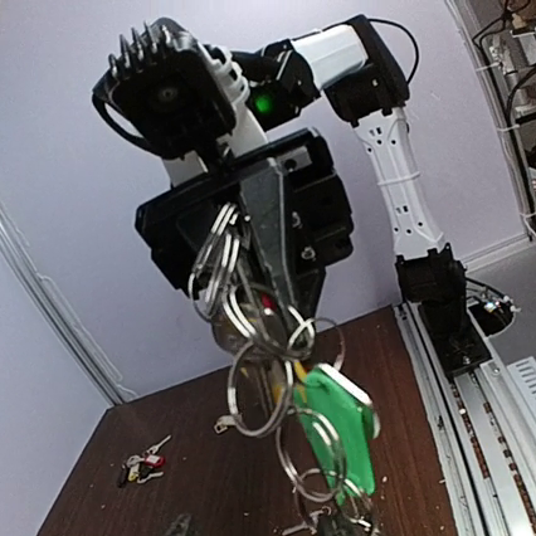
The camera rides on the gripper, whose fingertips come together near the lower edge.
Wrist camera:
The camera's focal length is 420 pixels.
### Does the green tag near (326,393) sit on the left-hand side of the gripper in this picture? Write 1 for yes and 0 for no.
0

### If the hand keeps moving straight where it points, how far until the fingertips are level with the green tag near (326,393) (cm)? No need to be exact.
Approximately 2 cm

